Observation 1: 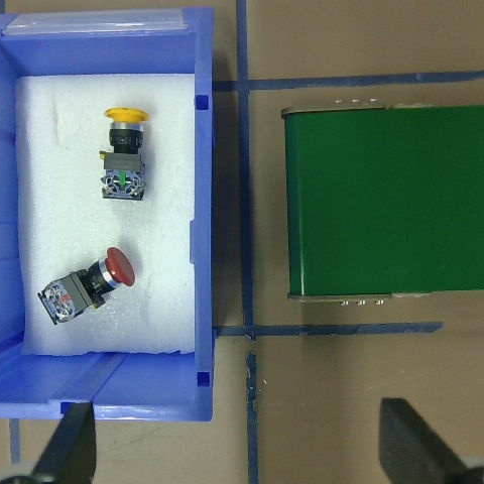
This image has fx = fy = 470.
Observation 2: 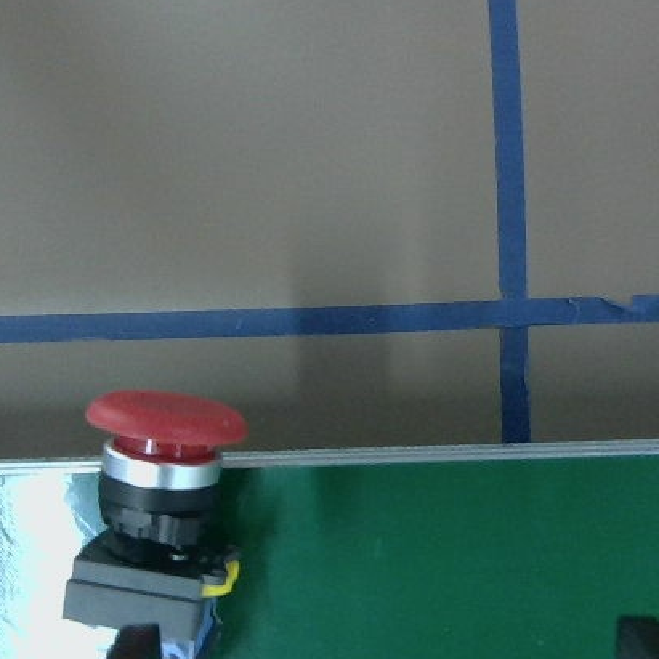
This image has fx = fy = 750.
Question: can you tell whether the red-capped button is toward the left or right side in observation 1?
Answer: Left.

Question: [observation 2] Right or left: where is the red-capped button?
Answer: Left.

